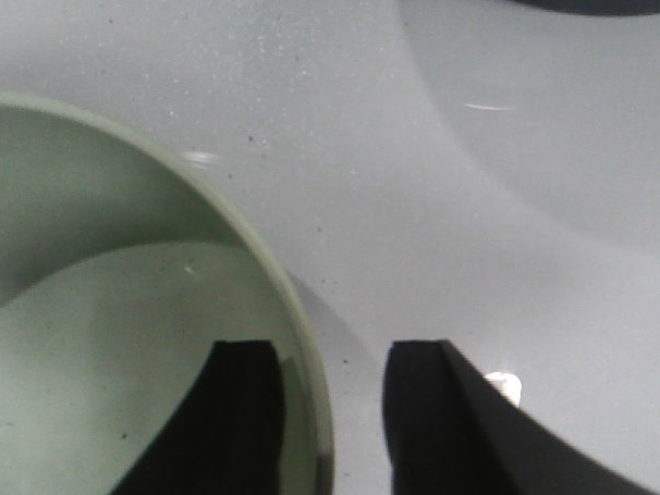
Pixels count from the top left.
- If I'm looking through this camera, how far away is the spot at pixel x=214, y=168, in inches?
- 6.2 inches
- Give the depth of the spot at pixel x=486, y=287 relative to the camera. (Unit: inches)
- 6.2 inches
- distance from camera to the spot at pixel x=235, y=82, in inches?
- 6.2 inches
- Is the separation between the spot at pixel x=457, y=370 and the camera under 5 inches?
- yep
